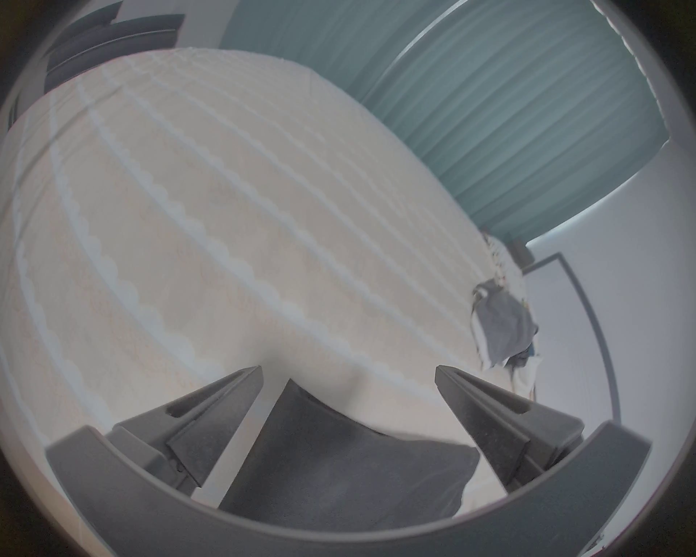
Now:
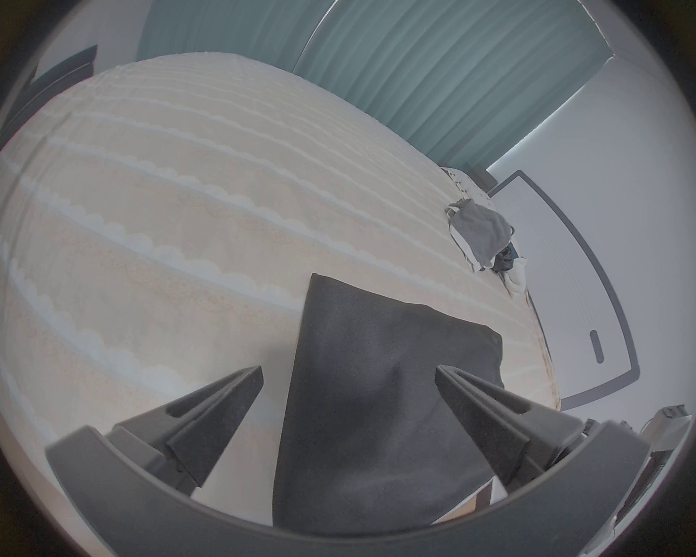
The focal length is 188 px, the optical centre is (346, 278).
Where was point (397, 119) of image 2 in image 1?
[452, 171]
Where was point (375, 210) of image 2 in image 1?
[392, 296]
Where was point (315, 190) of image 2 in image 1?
[329, 265]
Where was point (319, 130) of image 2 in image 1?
[364, 179]
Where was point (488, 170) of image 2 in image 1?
[528, 245]
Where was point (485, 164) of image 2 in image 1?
[527, 237]
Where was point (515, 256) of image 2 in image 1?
[531, 354]
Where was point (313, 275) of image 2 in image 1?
[287, 384]
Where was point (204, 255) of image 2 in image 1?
[181, 334]
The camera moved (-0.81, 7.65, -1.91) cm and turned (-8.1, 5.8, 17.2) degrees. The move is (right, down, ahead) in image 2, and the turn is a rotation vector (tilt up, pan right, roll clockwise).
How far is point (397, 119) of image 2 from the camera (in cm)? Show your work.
Same point in image 1: (452, 171)
Lens distortion: too large to triangulate
Depth ≈ 111.8 cm
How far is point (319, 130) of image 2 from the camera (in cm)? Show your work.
Same point in image 1: (364, 179)
Lens distortion: too large to triangulate
Depth ≈ 33.6 cm
